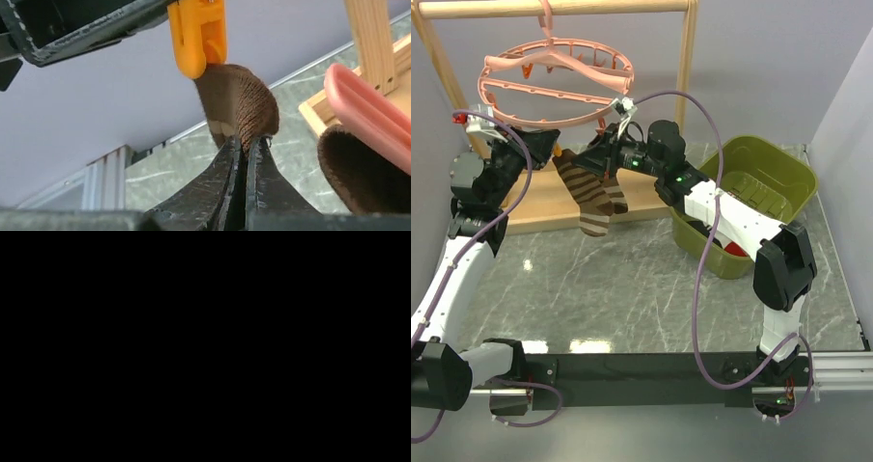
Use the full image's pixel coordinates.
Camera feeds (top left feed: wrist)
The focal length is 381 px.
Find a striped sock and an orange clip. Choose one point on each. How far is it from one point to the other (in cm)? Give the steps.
Striped sock: pixel (239, 110), depth ~ 15.0 cm
Orange clip: pixel (197, 27), depth ~ 14.3 cm
Offset in the image plane ~ 3.5 cm
Depth offset = 15.0 - 14.3 = 0.7 cm
Distance = sqrt(offset in the image plane**2 + depth offset**2) = sqrt(3.5**2 + 0.7**2) = 3.6 cm
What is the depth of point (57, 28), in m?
0.15
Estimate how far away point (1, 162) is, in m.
0.68
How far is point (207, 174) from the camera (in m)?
0.10
